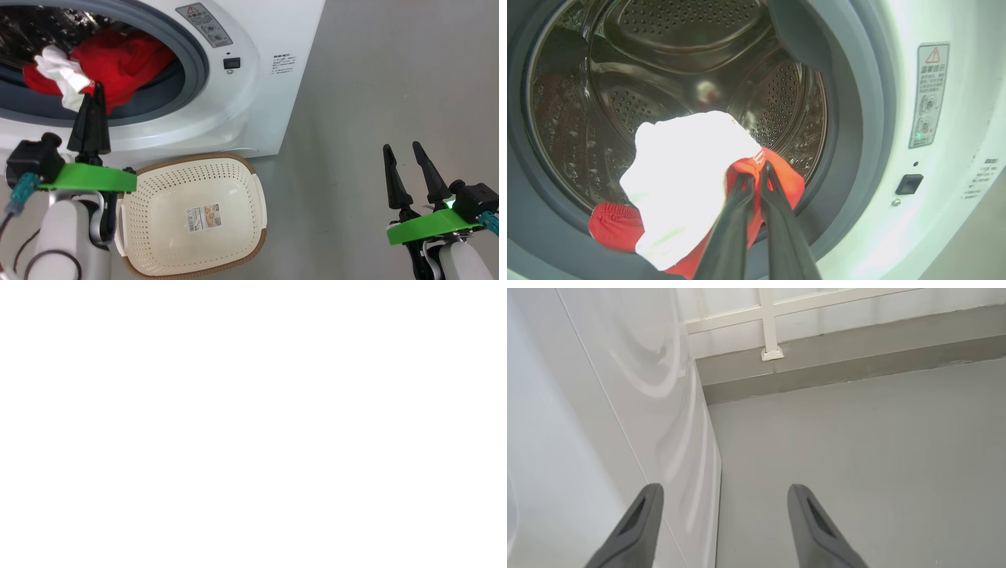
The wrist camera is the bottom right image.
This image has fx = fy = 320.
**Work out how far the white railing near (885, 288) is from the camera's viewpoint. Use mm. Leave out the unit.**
969

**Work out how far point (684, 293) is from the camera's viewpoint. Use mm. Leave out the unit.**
950

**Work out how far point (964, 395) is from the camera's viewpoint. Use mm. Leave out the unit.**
825

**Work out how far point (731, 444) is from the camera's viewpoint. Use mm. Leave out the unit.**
811

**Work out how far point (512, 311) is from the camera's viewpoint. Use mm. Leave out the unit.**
156

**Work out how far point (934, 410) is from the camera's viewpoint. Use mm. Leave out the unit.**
796

